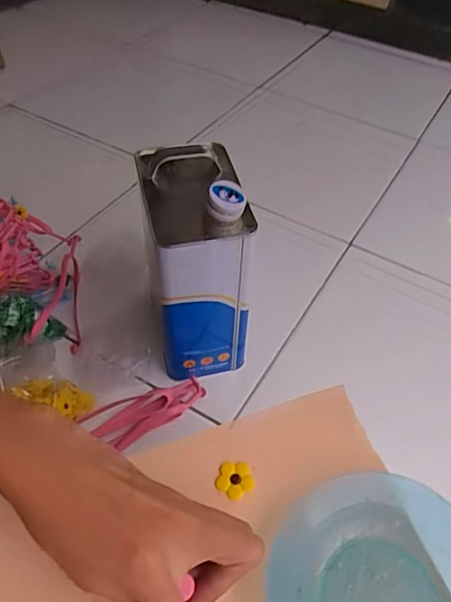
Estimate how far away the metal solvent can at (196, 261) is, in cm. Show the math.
Endpoints: (190, 143), (219, 373)
Physical span: about 28.1 cm
Apparent span = sqrt((219 - 190)^2 + (373 - 143)^2) = 232 px
Focal length: about 490 px
Depth = focal length * physical span / apparent span = 490 * 28.1 / 232 = 59.3 cm
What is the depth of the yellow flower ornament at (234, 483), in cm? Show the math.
Endpoints: (214, 481), (254, 481)
Physical span: about 2.5 cm
Apparent span = 254 - 214 = 40 px
Depth = focal length * physical span / apparent span = 490 * 2.5 / 40 = 30.6 cm
